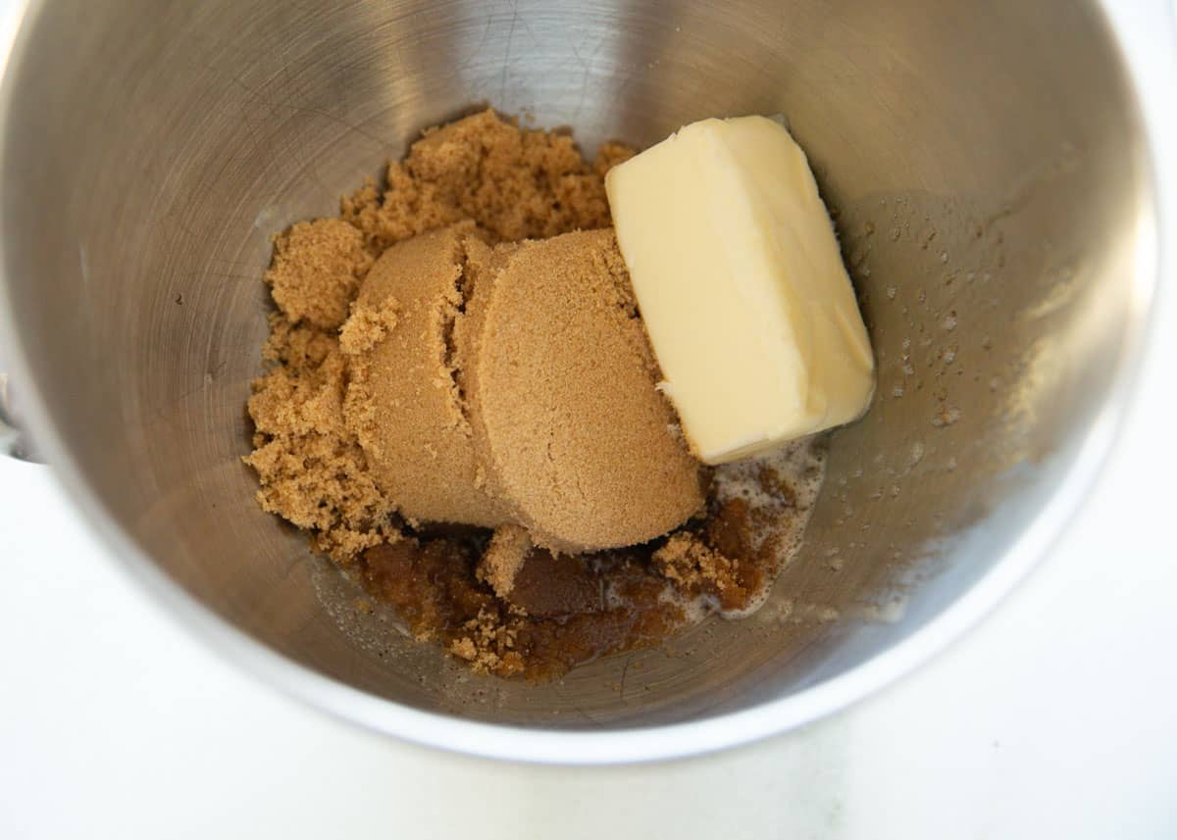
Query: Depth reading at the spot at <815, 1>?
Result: Approximately 25.1 centimetres.
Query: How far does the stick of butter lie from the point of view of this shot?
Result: Approximately 24.2 centimetres.
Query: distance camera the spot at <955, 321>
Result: Approximately 23.9 centimetres.
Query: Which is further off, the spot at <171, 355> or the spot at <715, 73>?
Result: The spot at <715, 73>.
